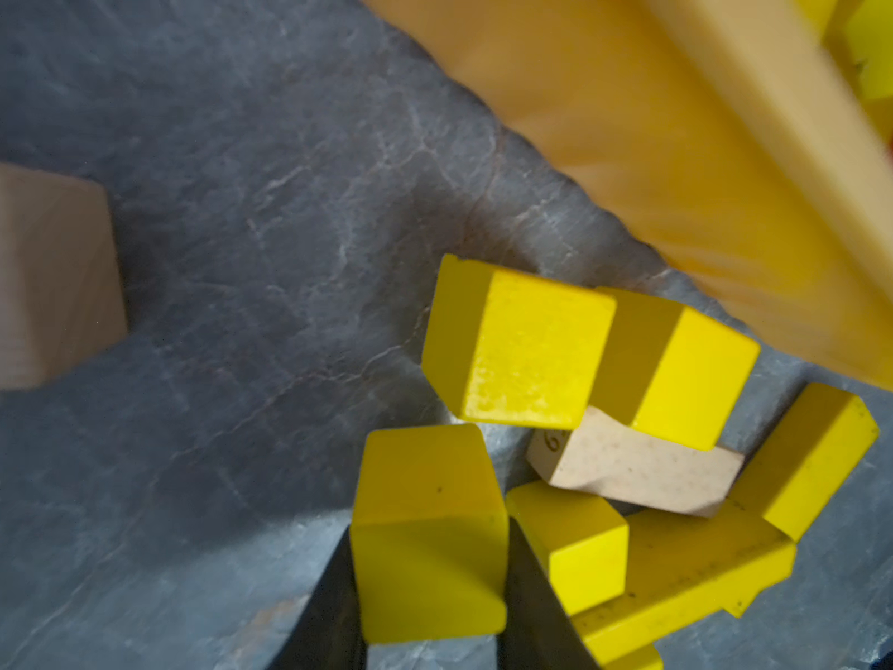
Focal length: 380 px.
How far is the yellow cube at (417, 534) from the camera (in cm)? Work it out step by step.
True size ≈ 3.0 cm
Edges: (350, 540), (507, 526)
Apparent size = √((507 − 350)² + (540 − 526)²) = 158 px
Depth = focal length × true size / apparent size = 380 × 3.0 / 158 = 7.2 cm
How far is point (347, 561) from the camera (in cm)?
7.7
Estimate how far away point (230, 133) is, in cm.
7.8
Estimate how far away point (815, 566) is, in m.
0.192
